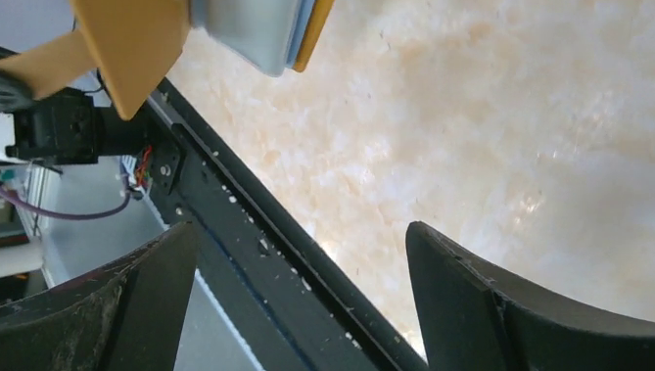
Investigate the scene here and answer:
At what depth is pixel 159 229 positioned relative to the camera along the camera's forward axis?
1.810 ft

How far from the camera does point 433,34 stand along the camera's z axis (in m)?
0.286

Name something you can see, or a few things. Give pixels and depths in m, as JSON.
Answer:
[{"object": "card holder", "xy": [132, 13], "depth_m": 0.178}]

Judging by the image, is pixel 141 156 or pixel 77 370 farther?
pixel 141 156

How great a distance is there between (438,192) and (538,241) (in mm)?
69

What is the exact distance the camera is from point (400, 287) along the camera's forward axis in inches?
12.71

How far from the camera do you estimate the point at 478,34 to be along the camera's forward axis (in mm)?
267

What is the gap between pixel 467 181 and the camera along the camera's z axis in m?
0.281

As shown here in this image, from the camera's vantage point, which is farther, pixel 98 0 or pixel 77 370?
pixel 98 0

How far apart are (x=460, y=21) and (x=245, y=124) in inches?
9.14

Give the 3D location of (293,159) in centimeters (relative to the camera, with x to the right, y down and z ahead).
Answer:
(-3.2, -2.4, 38.4)

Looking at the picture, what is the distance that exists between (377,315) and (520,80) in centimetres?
20.3

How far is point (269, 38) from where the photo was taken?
20.0 cm

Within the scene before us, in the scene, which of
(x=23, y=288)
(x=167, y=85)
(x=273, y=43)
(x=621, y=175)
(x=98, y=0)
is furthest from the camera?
(x=23, y=288)

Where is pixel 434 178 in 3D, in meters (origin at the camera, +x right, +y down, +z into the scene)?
(0.074, -0.005, 0.297)

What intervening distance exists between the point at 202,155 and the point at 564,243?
1.228 feet

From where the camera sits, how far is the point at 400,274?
0.322m

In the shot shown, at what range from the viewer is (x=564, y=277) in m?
0.249
